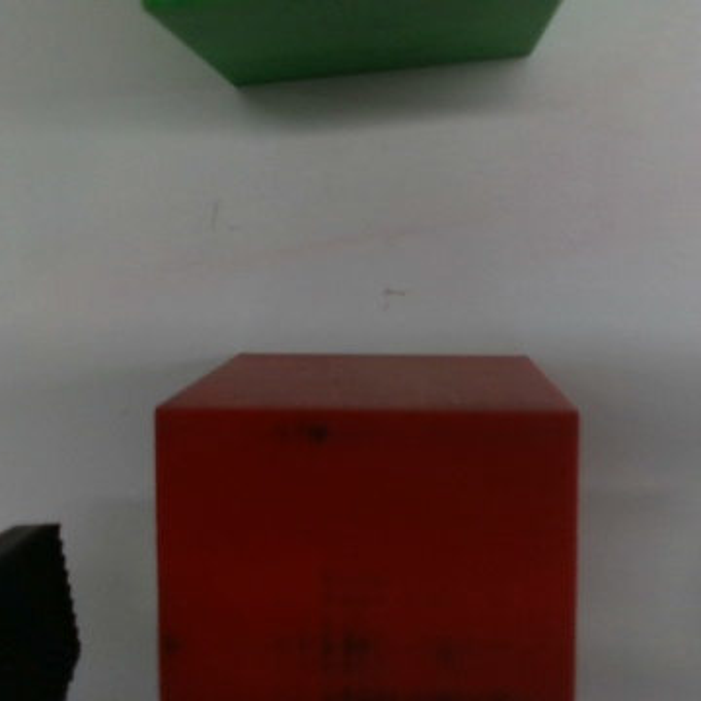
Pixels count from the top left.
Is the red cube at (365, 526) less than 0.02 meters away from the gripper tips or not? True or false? False.
